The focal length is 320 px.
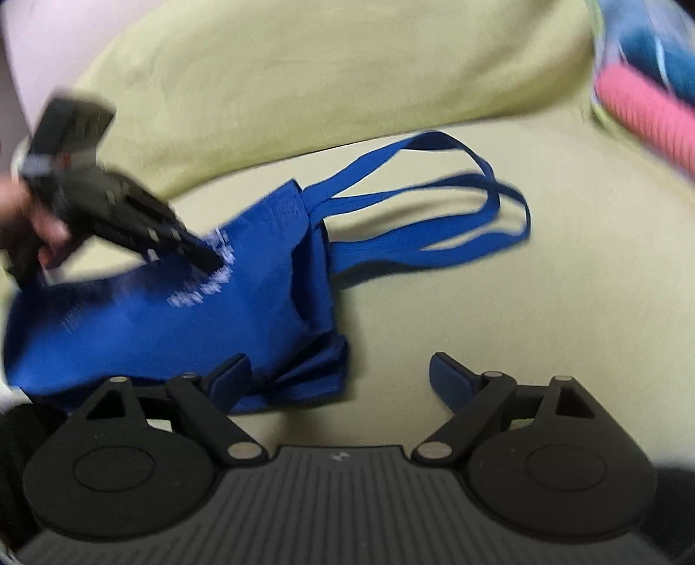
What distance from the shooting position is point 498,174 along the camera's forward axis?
0.389m

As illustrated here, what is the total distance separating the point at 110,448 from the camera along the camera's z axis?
49 mm

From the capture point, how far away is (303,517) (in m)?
0.043

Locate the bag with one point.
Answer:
(187, 317)

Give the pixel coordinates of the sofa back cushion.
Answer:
[326,78]

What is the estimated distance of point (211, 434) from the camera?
0.211ft

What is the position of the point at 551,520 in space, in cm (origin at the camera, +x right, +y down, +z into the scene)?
(3.3, 3.8, 3.6)

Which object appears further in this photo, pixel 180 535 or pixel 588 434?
pixel 588 434

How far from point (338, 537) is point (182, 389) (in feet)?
0.218

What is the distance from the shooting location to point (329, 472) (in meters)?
0.055

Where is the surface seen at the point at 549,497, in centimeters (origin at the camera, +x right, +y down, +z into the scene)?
(3.5, 3.6, 4.1)

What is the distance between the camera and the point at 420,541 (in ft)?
0.124

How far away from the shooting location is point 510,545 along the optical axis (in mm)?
34

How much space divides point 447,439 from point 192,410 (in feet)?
0.209

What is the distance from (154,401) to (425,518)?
0.256 feet

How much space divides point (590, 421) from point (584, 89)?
2.404 ft

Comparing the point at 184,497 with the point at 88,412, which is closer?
the point at 184,497

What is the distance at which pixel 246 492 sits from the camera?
0.047 metres
